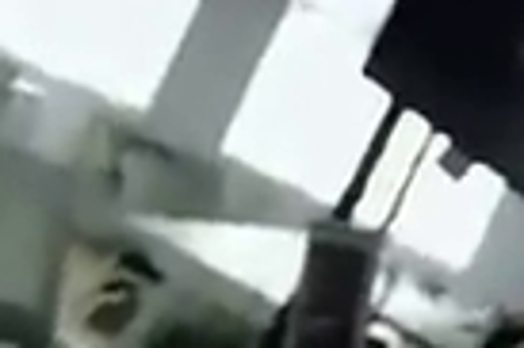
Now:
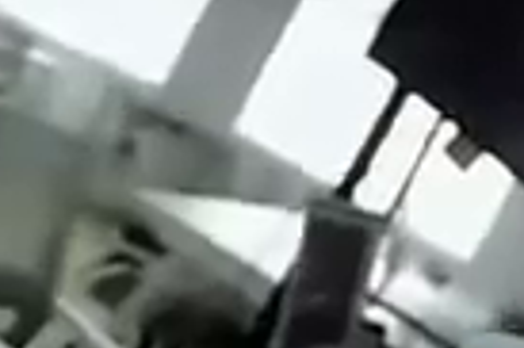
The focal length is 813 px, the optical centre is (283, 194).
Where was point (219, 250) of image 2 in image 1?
[216, 273]
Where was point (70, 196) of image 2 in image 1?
[63, 226]
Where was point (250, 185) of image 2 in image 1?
[239, 206]
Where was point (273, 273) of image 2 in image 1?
[275, 296]
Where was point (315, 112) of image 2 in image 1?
[306, 131]
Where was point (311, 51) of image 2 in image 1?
[297, 69]
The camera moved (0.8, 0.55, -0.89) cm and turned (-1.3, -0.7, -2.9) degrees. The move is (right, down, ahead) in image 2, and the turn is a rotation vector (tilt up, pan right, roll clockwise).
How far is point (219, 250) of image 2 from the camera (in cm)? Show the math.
Match in image 1: (216, 273)
Lens distortion: small
Corrected for the turn = (216, 273) rotated by (1.3, 0.7, 2.9) degrees = (223, 251)
Disparity in x = 223 - 219 = 4 px, too small to triangulate
Estimated depth ≈ 228.0 cm
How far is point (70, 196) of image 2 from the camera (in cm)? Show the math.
Match in image 1: (63, 226)
Lens distortion: too large to triangulate
Estimated depth ≈ 166.7 cm
